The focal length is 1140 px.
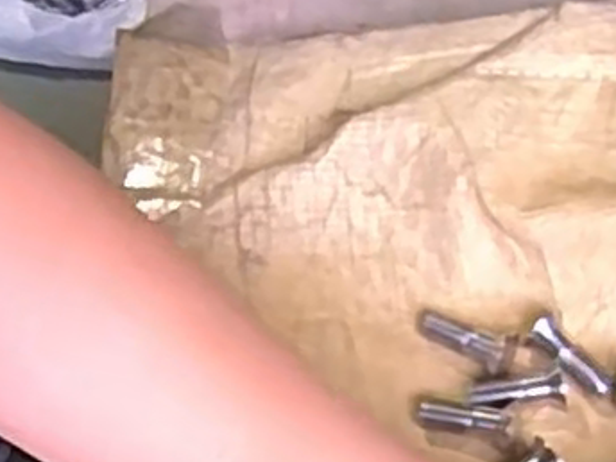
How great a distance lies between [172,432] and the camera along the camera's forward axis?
26.9 centimetres

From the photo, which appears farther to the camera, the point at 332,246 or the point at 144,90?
the point at 144,90

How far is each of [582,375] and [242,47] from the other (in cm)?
22.7

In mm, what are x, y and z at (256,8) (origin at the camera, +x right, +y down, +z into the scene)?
(-25, -111, 575)

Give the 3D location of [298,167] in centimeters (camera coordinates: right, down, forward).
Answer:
(-0.4, -2.5, 45.2)

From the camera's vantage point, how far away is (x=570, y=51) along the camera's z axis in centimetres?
47.4

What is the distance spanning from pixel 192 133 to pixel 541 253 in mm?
155

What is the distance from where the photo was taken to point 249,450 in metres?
0.268

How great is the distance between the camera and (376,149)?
45.8cm

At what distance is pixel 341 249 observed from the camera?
0.452m

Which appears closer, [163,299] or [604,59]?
[163,299]

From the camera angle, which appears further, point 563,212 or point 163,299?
point 563,212

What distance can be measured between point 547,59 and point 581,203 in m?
0.075

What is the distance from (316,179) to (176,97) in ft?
0.292

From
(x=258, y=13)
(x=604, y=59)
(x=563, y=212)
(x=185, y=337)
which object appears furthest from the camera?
(x=258, y=13)

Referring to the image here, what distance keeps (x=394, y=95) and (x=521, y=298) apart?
10.2 centimetres

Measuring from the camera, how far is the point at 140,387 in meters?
0.270

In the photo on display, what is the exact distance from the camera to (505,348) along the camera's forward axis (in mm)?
418

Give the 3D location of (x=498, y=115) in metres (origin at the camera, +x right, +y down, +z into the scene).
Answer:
(0.077, -0.047, 0.459)

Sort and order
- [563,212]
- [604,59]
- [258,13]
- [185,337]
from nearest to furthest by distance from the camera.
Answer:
[185,337]
[563,212]
[604,59]
[258,13]

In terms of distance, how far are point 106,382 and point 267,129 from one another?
226 mm

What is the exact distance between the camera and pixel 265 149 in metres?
0.473

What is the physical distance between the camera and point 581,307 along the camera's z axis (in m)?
0.434
